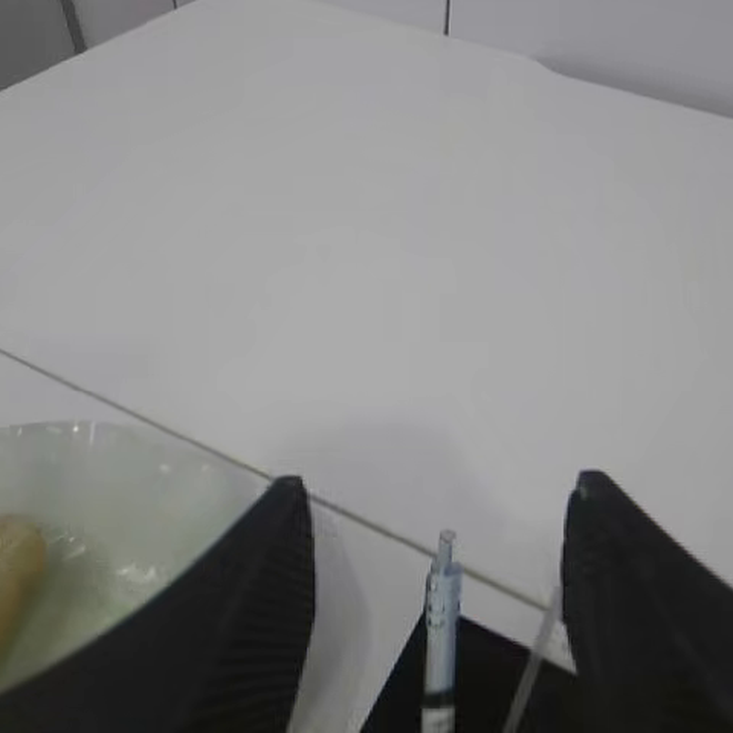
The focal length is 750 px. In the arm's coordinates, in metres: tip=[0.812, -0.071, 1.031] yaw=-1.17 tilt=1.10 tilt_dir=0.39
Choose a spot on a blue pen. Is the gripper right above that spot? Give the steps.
Blue pen: at (440, 626)
Where the gripper would land: (416, 718)
Error right in the image ~ 0.008 m
Error up in the image ~ 0.023 m
Image right, in the arm's axes = (cos(yaw), sin(yaw)) = (cos(-1.17), sin(-1.17)) = (0.390, -0.921)
Image up, in the arm's axes = (-sin(yaw), cos(yaw)) = (0.921, 0.390)
Move = error right * image right + error up * image up = 0.008 * (0.390, -0.921) + 0.023 * (0.921, 0.390) = (0.024, 0.002) m
Target = tip + move = (0.812, -0.071) + (0.024, 0.002) = (0.836, -0.069) m
Distance to move = sqrt(0.024**2 + 0.002**2) = 0.024 m
Lined up (within 0.02 m)? 0.024 >= 0.02, so no
